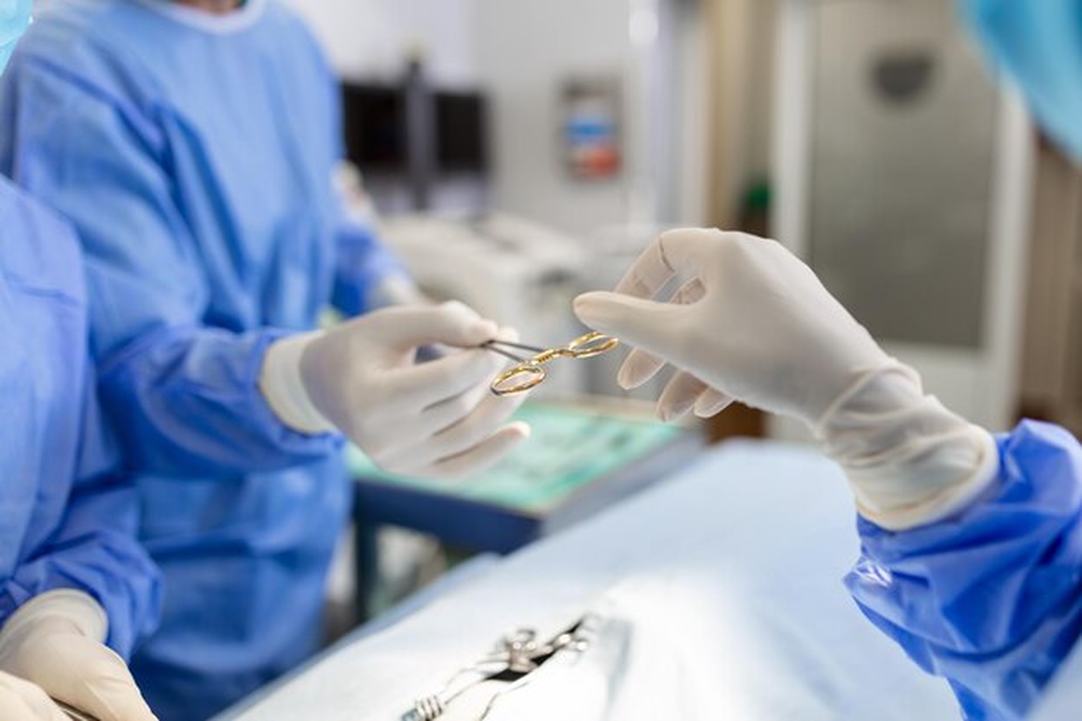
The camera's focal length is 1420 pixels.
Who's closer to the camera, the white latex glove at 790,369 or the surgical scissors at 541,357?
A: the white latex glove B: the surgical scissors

A

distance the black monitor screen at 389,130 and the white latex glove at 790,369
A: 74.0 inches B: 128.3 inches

A

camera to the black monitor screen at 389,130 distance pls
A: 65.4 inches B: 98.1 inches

B

